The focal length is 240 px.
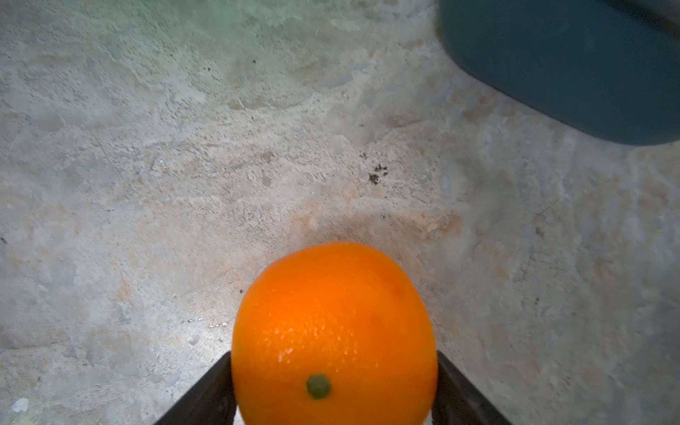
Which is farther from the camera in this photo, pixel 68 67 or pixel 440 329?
pixel 68 67

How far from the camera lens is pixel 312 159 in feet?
0.445

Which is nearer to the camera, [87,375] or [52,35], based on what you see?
[87,375]

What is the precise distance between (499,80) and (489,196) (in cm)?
5.4

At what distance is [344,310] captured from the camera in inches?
2.71

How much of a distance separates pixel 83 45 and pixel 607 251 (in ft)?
1.055

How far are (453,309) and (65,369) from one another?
208 millimetres

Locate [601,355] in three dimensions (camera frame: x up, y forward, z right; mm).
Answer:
(-61, 119, 136)

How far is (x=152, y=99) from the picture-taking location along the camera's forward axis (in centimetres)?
14.4

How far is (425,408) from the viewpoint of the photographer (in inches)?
2.85

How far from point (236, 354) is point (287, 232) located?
0.066 m

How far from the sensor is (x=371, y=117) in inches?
5.39

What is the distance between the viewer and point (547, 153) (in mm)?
130

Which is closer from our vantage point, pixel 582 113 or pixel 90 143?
pixel 582 113

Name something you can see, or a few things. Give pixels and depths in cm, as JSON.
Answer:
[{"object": "bare orange", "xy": [333, 324], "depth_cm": 6.8}]

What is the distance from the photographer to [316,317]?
0.068m

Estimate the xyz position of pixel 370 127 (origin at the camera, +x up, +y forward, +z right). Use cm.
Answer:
(5.1, 13.6, 2.3)

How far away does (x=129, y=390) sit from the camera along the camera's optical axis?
125 millimetres
